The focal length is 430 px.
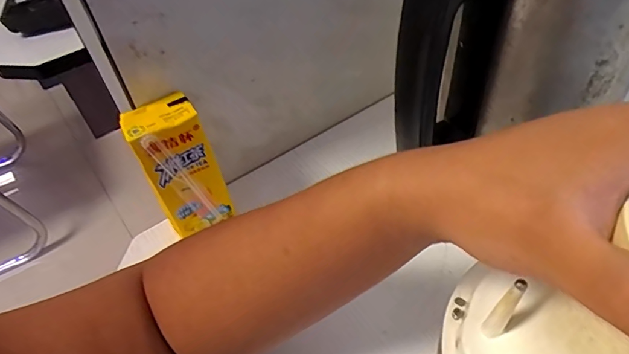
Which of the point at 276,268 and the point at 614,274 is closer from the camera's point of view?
the point at 614,274

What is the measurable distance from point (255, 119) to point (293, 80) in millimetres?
54

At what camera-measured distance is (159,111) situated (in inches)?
13.14

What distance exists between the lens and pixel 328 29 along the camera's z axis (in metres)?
0.40

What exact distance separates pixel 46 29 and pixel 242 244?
0.68 m

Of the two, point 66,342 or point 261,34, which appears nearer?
point 66,342

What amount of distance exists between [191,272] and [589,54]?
28.8cm

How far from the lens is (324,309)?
0.818 feet

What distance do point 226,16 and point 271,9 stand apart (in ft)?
0.13

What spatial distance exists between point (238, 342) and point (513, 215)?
6.94 inches

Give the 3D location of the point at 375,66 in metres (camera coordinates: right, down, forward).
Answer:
(0.068, -0.122, 0.476)

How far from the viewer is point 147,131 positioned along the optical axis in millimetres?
321

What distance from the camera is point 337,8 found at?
39.7 cm

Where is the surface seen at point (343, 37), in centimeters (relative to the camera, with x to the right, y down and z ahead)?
(2.9, -13.7, 42.4)

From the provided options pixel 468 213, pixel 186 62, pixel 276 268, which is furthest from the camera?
pixel 186 62

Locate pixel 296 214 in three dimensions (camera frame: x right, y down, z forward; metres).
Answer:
(-0.009, 0.019, 0.215)

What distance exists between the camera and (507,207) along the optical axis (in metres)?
0.14

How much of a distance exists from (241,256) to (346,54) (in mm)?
278

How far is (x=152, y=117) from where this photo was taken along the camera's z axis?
1.087 feet

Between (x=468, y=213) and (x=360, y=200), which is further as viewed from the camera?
(x=360, y=200)

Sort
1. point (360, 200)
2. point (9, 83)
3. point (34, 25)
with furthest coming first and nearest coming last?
point (9, 83) → point (34, 25) → point (360, 200)

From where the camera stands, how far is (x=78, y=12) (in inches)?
26.14

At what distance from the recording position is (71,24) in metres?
0.72
